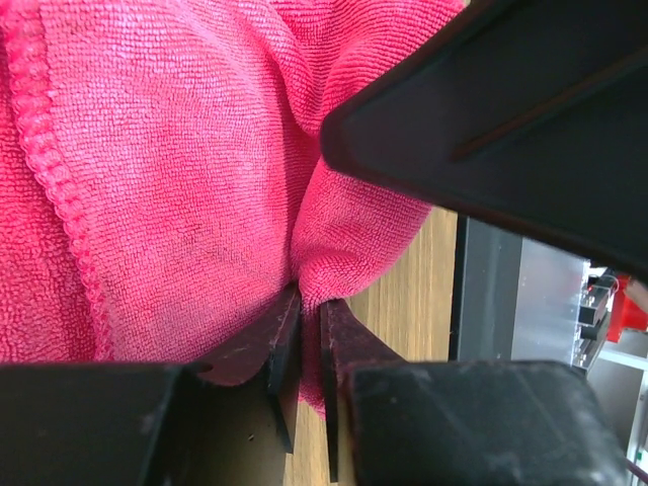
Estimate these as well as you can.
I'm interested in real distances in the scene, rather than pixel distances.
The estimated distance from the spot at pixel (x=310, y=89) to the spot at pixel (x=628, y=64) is 0.086m.
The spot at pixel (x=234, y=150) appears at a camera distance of 0.115m.
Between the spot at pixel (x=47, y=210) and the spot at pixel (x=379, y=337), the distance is 0.078m.
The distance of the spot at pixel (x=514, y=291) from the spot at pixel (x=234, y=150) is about 0.361m.
